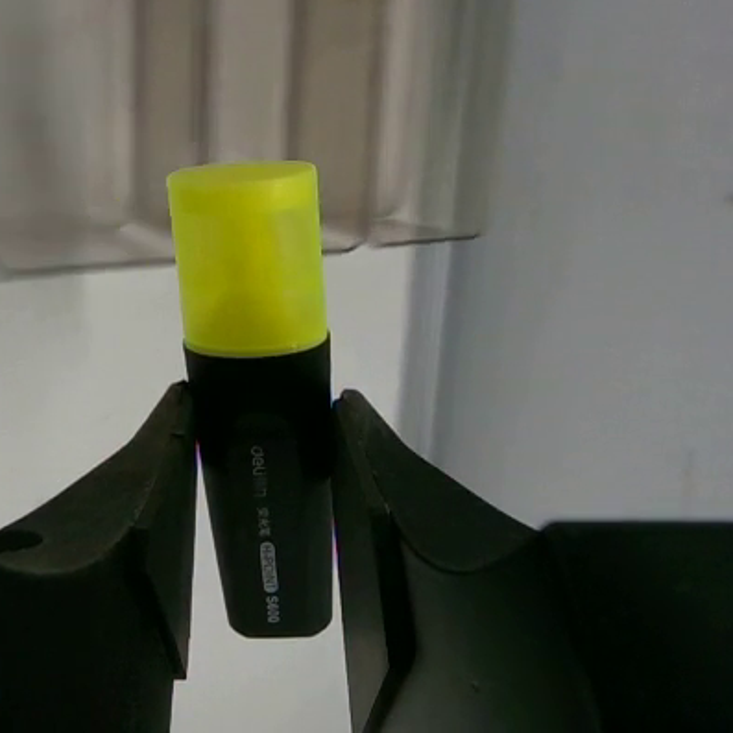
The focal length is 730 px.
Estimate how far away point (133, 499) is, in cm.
8.8
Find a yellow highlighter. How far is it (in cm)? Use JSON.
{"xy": [244, 216], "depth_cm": 11.9}
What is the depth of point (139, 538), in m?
0.074
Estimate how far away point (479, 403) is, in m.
0.477
